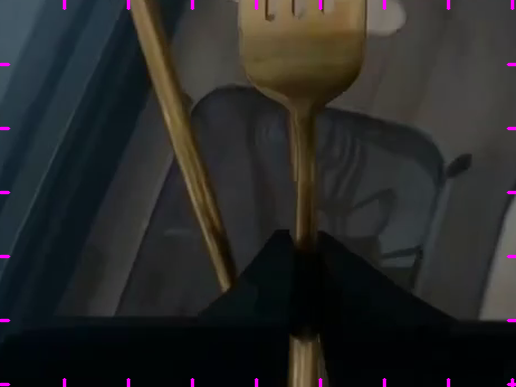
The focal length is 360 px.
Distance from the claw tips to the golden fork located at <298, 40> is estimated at 0.060 meters.
